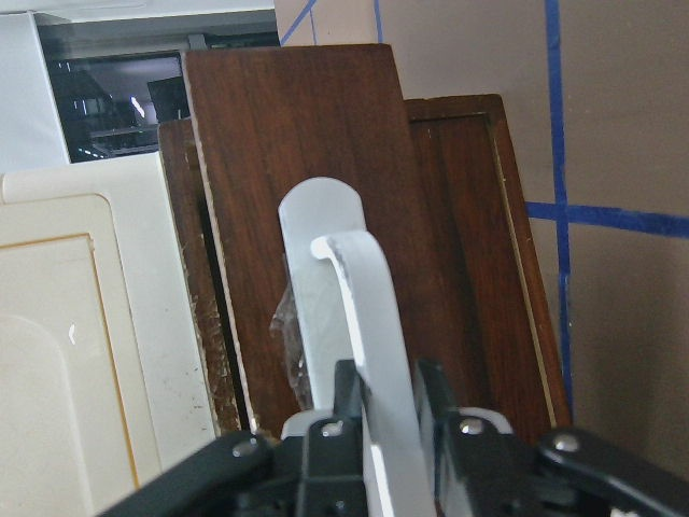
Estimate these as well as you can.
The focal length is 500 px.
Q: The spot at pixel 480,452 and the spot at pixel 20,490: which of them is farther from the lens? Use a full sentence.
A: Of the spot at pixel 480,452 and the spot at pixel 20,490, the one with the larger depth is the spot at pixel 20,490.
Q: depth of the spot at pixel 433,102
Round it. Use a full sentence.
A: The spot at pixel 433,102 is at a depth of 30 cm.
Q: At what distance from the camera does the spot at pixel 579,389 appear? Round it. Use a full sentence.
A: The z-distance from the camera to the spot at pixel 579,389 is 30 cm.
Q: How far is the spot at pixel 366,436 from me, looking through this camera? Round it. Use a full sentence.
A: The spot at pixel 366,436 is at a depth of 13 cm.
